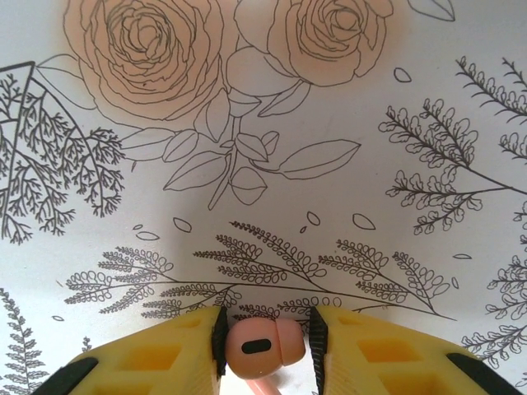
**Question:** The pink earbud seen at (262, 349), left or right of the fingertips, and how much, in centimetres? Format: JSON Count right as positive.
**Answer:** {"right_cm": -0.2}

